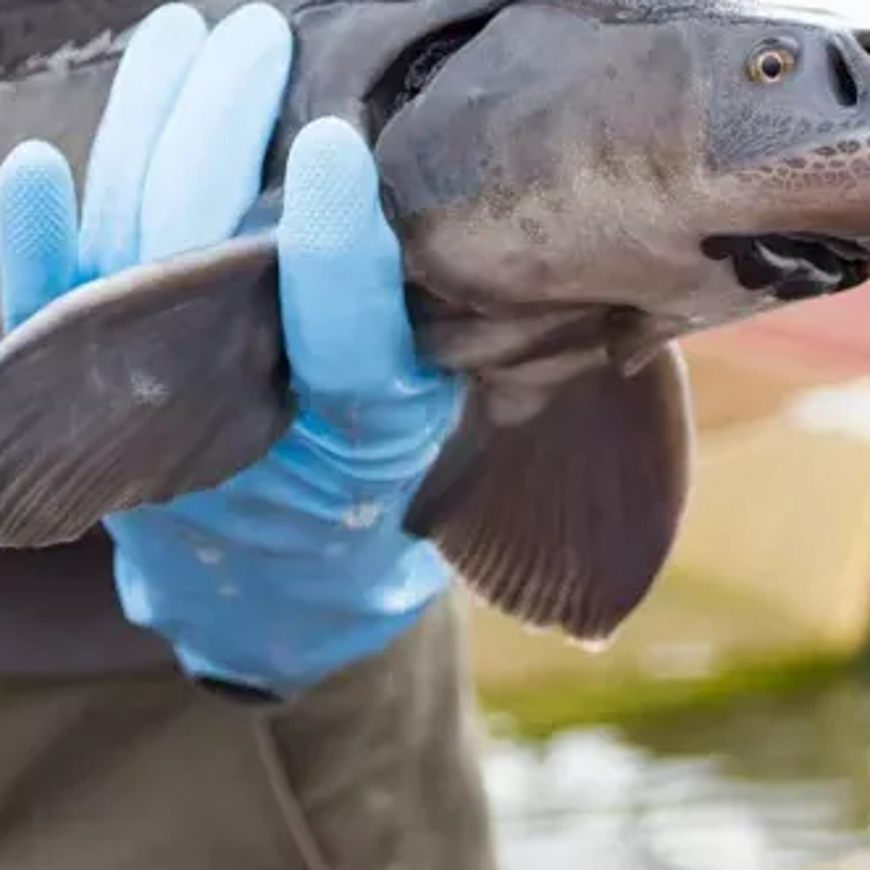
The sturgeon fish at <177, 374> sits 38.0 in from the camera.
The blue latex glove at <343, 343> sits 38.3 in from the camera.
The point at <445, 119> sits 38.4 in from the camera.
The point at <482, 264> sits 38.4 in from the camera.
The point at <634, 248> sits 37.2 in from the camera.
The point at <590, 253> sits 37.6 in from the camera.
